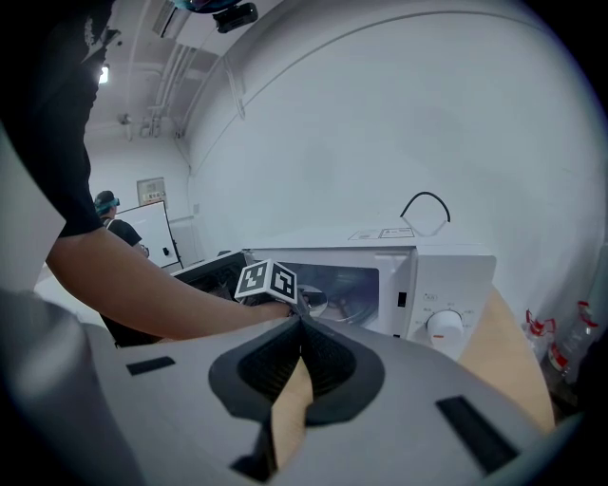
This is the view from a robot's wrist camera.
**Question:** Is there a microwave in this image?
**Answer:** Yes.

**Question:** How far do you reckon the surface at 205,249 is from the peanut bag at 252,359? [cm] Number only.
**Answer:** Not found.

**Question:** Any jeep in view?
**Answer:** No.

